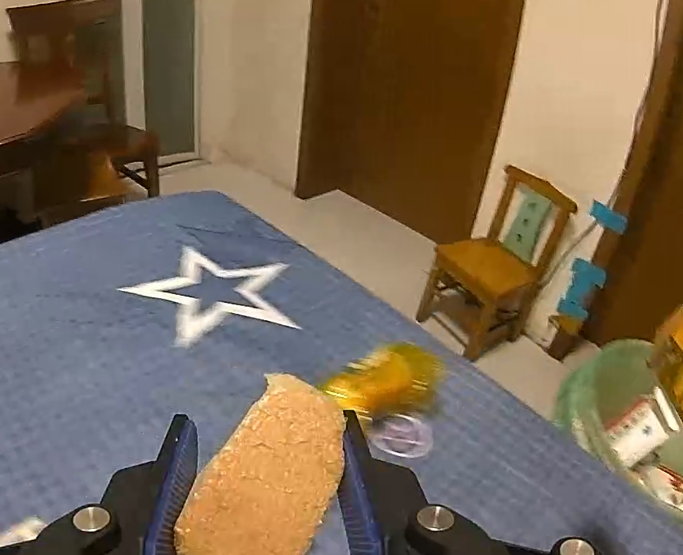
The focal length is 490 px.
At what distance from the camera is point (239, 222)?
555 mm

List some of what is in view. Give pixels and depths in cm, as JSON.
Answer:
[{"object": "blue star-patterned table", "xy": [12, 381], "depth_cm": 31.5}, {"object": "tan sponge block", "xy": [265, 496], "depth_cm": 8.9}, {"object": "green-lined trash bin", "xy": [593, 420], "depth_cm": 39.4}, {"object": "wooden chair", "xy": [502, 262], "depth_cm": 145.2}, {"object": "yellow plastic bag", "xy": [387, 377], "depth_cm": 35.0}]

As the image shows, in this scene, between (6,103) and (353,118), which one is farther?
(353,118)

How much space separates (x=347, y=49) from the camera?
6.272ft

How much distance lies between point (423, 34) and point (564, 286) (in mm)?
1043

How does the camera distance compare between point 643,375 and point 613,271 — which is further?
point 613,271

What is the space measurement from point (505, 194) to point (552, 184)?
0.164m

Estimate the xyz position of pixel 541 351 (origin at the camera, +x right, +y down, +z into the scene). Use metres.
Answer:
(0.687, 0.239, 1.548)

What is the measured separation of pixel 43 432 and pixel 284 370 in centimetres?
19.5

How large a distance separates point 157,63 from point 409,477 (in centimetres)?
235.8

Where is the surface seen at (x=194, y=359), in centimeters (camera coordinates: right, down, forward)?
(-11.7, 6.6, 37.7)

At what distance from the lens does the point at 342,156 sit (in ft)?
7.268

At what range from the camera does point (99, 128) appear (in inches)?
65.24

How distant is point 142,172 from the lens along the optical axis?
190.2 cm

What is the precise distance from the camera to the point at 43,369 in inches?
13.08

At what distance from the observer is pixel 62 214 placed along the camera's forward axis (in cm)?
114.1

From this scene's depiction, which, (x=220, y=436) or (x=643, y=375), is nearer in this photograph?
(x=220, y=436)

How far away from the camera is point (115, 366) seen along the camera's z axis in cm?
35.3
